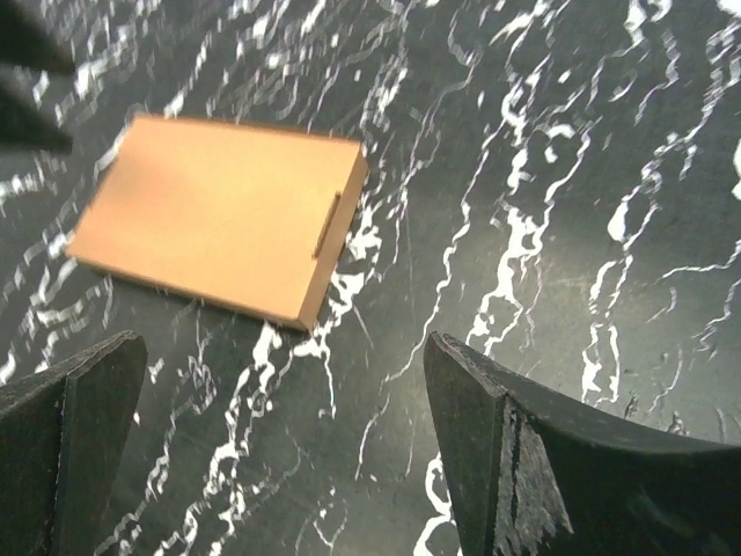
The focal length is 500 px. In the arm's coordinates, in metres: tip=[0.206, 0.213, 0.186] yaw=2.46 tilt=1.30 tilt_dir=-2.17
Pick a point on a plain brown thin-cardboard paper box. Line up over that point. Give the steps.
Plain brown thin-cardboard paper box: pixel (215, 220)
Going straight down, the gripper lands at: (377, 425)
Gap right in the picture ≈ -0.100 m
Gap up in the picture ≈ 0.141 m
Picture right, in the arm's axes = (cos(yaw), sin(yaw)) = (cos(2.46), sin(2.46)) = (-0.777, 0.630)
Picture up, in the arm's axes = (-sin(yaw), cos(yaw)) = (-0.630, -0.777)
Move = gap right × picture right + gap up × picture up = -0.100 × (-0.777, 0.630) + 0.141 × (-0.630, -0.777) = (-0.011, -0.173) m
Goal = tip + move = (0.206, 0.213) + (-0.011, -0.173) = (0.195, 0.040) m
Length of the move = √((-0.011)² + (-0.173)²) = 0.173 m
Already lined up (within 0.02 m)? 0.173 ≥ 0.02, so no
